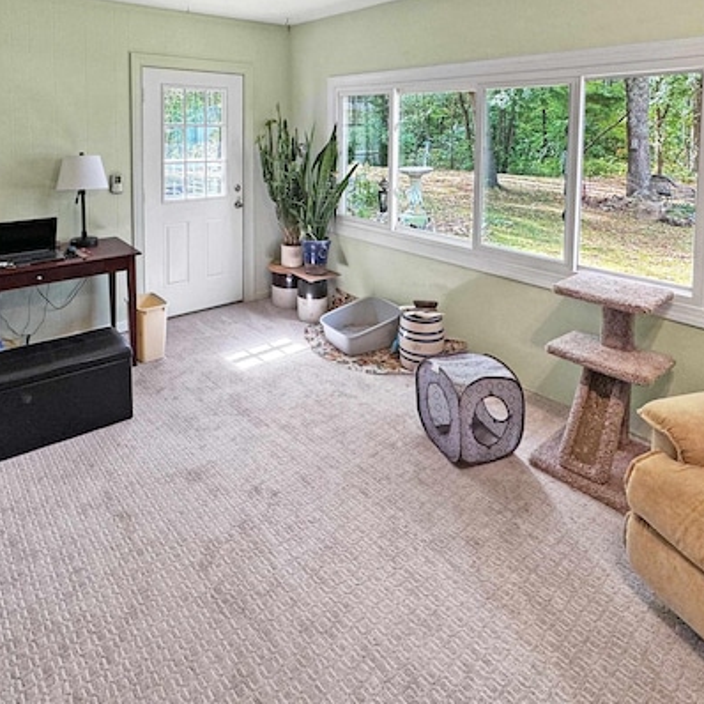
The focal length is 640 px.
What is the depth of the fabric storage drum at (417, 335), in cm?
400.8
